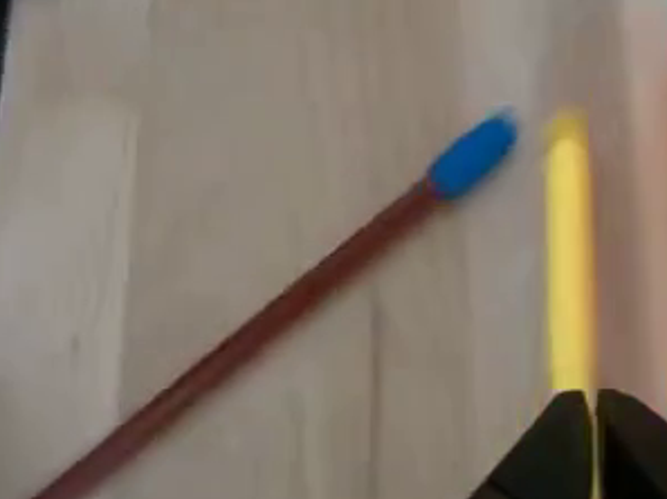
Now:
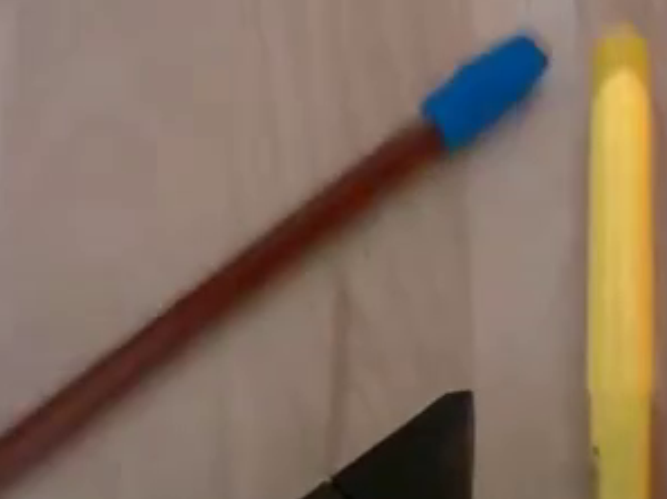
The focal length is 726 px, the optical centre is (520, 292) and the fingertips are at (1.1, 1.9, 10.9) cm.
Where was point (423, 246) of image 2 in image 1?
[433, 268]
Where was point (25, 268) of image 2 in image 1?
[157, 297]
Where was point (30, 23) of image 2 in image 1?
[157, 127]
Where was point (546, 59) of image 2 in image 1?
[515, 131]
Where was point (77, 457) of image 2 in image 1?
[189, 430]
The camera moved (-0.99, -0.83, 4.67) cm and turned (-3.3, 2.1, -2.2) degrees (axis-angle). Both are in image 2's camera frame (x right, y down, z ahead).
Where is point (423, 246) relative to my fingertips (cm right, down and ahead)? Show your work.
In image 1: (433, 268)
Lens distortion: small
Without the rotation = (433, 268) rotated by (3.3, -2.1, 2.2) degrees = (407, 222)
Shift in y = 222 - 246 = -24 px
Pixels from centre = 222 - 292 = -70 px
Depth = (focal length * move down - pixels from centre * move ahead) / shift = (726 * (-0.83) - (-70) * 4.67) / (-24) = (-602.58 - (-326.9)) / (-24) = -275.68 / (-24) = 11.5 cm
Right of the camera = (x - centre x) * depth / focal length = (423 - 520) * 11.5 / 726 = -1.5 cm
Down from the camera = (y - centre y) * depth / focal length = (246 - 292) * 11.5 / 726 = -0.7 cm
Offset = (right, down, depth) - fingertips = (-1.5, -0.7, 11.5) - (1.1, 1.9, 10.9) = (-2.6, -2.6, 0.6) cm
If I closed now, would that point be between the fingertips? no
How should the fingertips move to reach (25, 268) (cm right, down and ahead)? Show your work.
In image 1: (157, 297)
Lens distortion: small
Without the rotation = (157, 297) rotated by (3.3, -2.1, 2.2) degrees = (123, 240)
Shift in x = 123 - 25 = 98 px
Pixels from centre = 123 - 520 = -397 px
Depth = (focal length * move right - pixels from centre * move ahead) / shift = (726 * (-0.99) - (-397) * 4.67) / 98 = (-718.74 - (-1853.99)) / 98 = 1135.25 / 98 = 11.6 cm
Right of the camera = (x - centre x) * depth / focal length = (25 - 520) * 11.6 / 726 = -7.9 cm
Down from the camera = (y - centre y) * depth / focal length = (268 - 292) * 11.6 / 726 = -0.4 cm
Offset = (right, down, depth) - fingertips = (-7.9, -0.4, 11.6) - (1.1, 1.9, 10.9) = (-9.0, -2.3, 0.7) cm
If I closed now, would that point be between the fingertips? no
